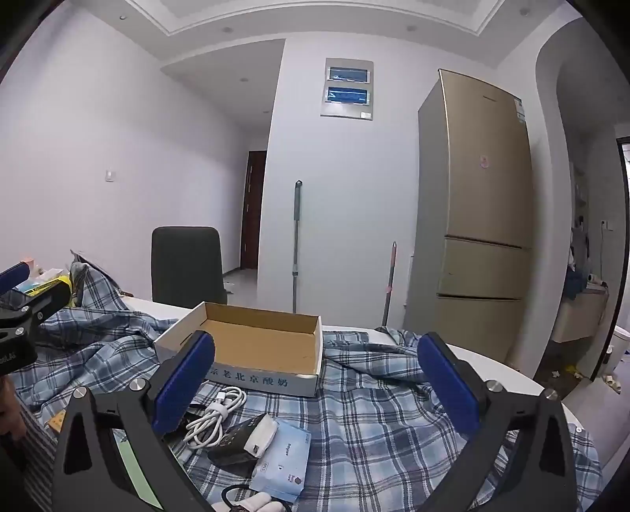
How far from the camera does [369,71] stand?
4.048ft

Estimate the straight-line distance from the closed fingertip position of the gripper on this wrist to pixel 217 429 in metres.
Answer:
0.17

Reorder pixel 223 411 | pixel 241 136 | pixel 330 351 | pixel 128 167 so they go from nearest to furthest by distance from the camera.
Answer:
pixel 223 411, pixel 330 351, pixel 128 167, pixel 241 136

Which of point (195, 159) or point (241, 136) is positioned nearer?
point (195, 159)

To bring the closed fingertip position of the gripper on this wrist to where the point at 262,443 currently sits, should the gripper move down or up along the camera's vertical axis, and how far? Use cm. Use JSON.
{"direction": "down", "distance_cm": 10.9}

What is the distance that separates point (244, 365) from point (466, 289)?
37.68 inches

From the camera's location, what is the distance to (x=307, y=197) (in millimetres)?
1429

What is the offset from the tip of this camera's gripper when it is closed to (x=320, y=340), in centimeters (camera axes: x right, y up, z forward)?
(1.0, -8.6, 24.3)

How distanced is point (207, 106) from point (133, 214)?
1.78m

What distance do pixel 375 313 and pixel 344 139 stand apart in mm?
1112

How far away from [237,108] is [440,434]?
367.8 cm

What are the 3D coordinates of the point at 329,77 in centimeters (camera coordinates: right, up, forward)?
(10.9, 124.7, 127.4)

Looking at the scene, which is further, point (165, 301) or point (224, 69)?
point (224, 69)

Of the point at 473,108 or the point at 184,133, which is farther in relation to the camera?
the point at 184,133

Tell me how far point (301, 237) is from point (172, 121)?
1984mm

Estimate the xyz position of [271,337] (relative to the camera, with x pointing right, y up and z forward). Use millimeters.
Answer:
(-78, -138, 432)

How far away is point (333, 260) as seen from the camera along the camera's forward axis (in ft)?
4.80

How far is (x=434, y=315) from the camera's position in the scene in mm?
944

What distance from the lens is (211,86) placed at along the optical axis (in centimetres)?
203.2

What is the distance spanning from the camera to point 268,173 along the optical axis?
1.43 meters

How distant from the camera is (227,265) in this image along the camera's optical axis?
3869mm

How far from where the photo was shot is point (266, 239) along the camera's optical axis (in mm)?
1492

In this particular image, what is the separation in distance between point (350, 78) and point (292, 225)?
3.580ft

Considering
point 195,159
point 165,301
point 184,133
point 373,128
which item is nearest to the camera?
point 165,301

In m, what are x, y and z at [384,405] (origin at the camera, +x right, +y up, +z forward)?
(0.093, -0.188, 0.269)

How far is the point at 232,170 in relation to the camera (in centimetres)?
358.3

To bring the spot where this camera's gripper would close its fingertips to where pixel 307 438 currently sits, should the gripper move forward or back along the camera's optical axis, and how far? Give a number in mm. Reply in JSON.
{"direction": "forward", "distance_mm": 59}
